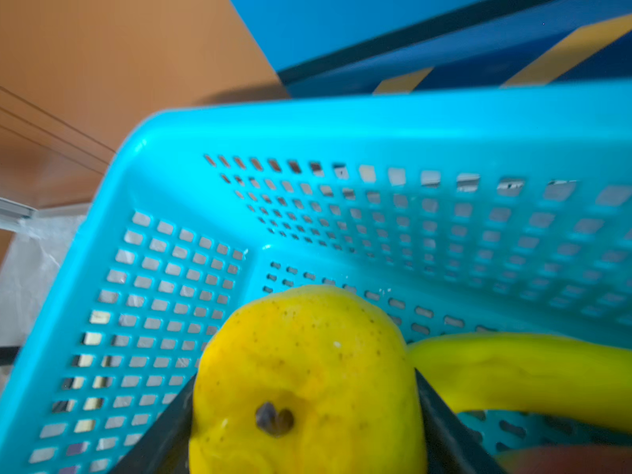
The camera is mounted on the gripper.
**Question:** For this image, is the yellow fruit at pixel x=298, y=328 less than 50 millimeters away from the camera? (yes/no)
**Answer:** No

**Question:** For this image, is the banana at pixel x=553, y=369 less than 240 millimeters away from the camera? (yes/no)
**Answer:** Yes

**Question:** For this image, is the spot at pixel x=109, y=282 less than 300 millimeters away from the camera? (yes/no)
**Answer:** Yes

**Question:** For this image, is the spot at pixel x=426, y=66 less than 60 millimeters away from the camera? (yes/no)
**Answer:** No

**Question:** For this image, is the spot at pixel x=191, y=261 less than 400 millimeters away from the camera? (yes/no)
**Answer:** Yes

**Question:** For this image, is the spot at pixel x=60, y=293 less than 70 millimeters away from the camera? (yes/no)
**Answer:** No

